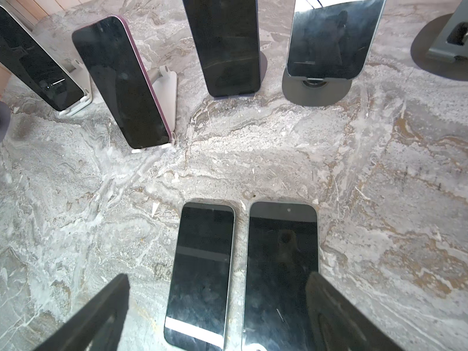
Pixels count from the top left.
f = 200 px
The approach-axis offset between the TCP and the phone near x=196, y=306 is 71 mm.
Measured against the claw, the phone near x=196, y=306 lies left.
In this camera frame, the fingers aim at the phone near x=196, y=306 once they move down.
For the TCP to aim directly at the gray round-based stand near x=321, y=93, the required in-plane correction is 136 mm to the right and 59 mm up.
From the lens, the gray round-based stand near x=321, y=93 is about 248 mm away.
